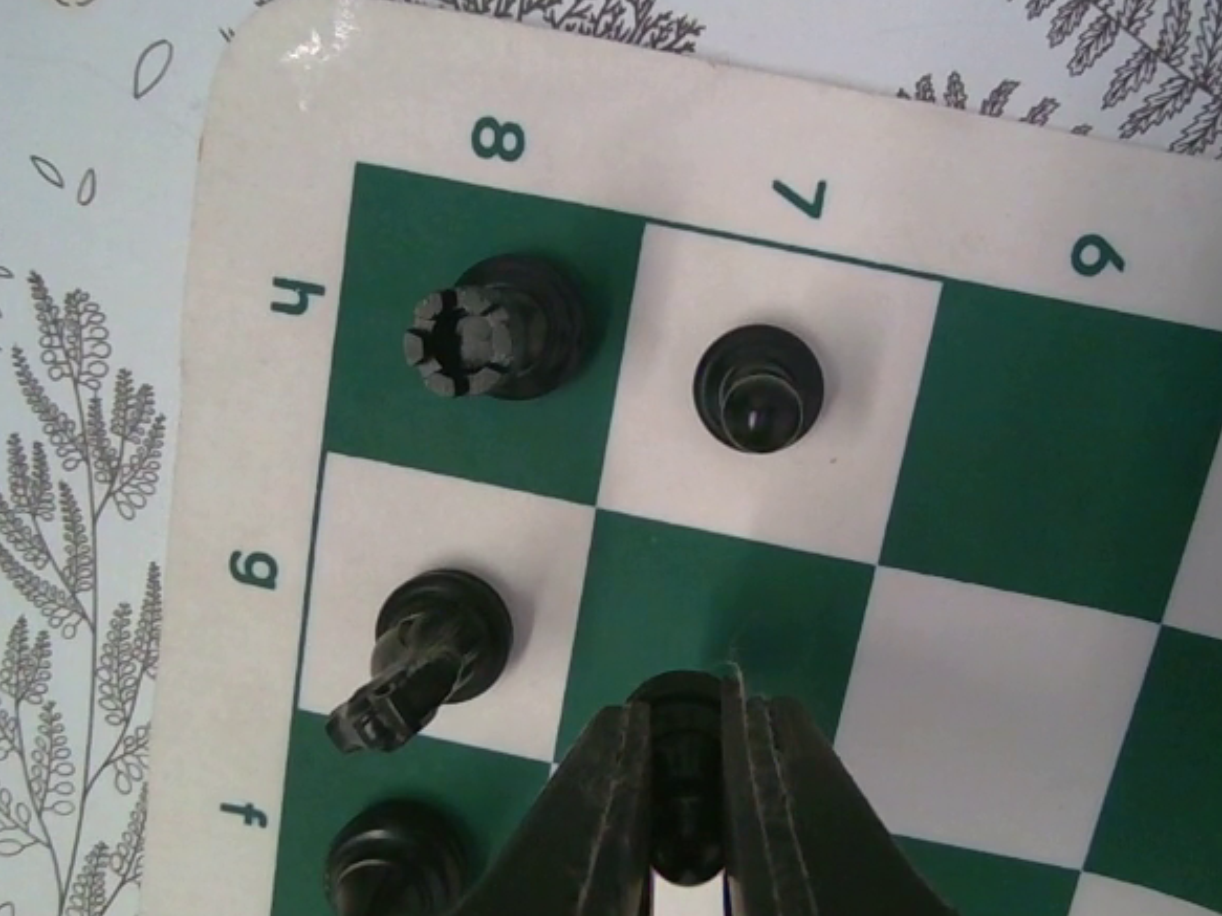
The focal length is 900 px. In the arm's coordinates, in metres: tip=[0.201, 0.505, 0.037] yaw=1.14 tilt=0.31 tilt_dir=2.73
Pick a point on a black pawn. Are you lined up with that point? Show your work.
Black pawn: pixel (684, 730)
Spot straight below the gripper: (703, 753)
Gap right in the picture ~ -0.001 m
Gap up in the picture ~ 0.005 m
Picture right, in the arm's axes = (cos(yaw), sin(yaw)) = (cos(1.14), sin(1.14)) = (0.418, 0.909)
Picture up, in the arm's axes = (-sin(yaw), cos(yaw)) = (-0.909, 0.418)
Move = gap right * picture right + gap up * picture up = -0.001 * (0.418, 0.909) + 0.005 * (-0.909, 0.418) = (-0.005, 0.001) m
Goal = tip + move = (0.201, 0.505) + (-0.005, 0.001) = (0.196, 0.506) m
Length of the move = sqrt((-0.005)**2 + 0.001**2) = 0.005 m
Lined up (within 0.02 m)? 0.005 < 0.02, so yes
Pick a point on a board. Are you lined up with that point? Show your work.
Board: pixel (1051, 426)
Spot straight below the gripper: (703, 753)
Gap right in the picture ~ 0.044 m
Gap up in the picture ~ 0.032 m
Picture right, in the arm's axes = (cos(yaw), sin(yaw)) = (cos(1.14), sin(1.14)) = (0.418, 0.909)
Picture up, in the arm's axes = (-sin(yaw), cos(yaw)) = (-0.909, 0.418)
Move = gap right * picture right + gap up * picture up = 0.044 * (0.418, 0.909) + 0.032 * (-0.909, 0.418) = (-0.011, 0.053) m
Goal = tip + move = (0.201, 0.505) + (-0.011, 0.053) = (0.190, 0.558) m
Length of the move = sqrt((-0.011)**2 + 0.053**2) = 0.054 m
Lined up (within 0.02 m)? 0.054 >= 0.02, so no
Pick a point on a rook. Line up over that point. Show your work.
Rook: pixel (502, 325)
Spot straight below the gripper: (703, 753)
Gap right in the picture ~ -0.019 m
Gap up in the picture ~ 0.045 m
Picture right, in the arm's axes = (cos(yaw), sin(yaw)) = (cos(1.14), sin(1.14)) = (0.418, 0.909)
Picture up, in the arm's axes = (-sin(yaw), cos(yaw)) = (-0.909, 0.418)
Move = gap right * picture right + gap up * picture up = -0.019 * (0.418, 0.909) + 0.045 * (-0.909, 0.418) = (-0.049, 0.002) m
Goal = tip + move = (0.201, 0.505) + (-0.049, 0.002) = (0.152, 0.507) m
Length of the move = sqrt((-0.049)**2 + 0.002**2) = 0.049 m
Lined up already (within 0.02 m)? 0.049 >= 0.02, so no
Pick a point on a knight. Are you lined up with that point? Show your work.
Knight: pixel (422, 646)
Spot straight below the gripper: (703, 753)
Gap right in the picture ~ -0.032 m
Gap up in the picture ~ 0.008 m
Picture right, in the arm's axes = (cos(yaw), sin(yaw)) = (cos(1.14), sin(1.14)) = (0.418, 0.909)
Picture up, in the arm's axes = (-sin(yaw), cos(yaw)) = (-0.909, 0.418)
Move = gap right * picture right + gap up * picture up = -0.032 * (0.418, 0.909) + 0.008 * (-0.909, 0.418) = (-0.021, -0.026) m
Goal = tip + move = (0.201, 0.505) + (-0.021, -0.026) = (0.180, 0.479) m
Length of the move = sqrt((-0.021)**2 + (-0.026)**2) = 0.033 m
Lined up (within 0.02 m)? 0.033 >= 0.02, so no
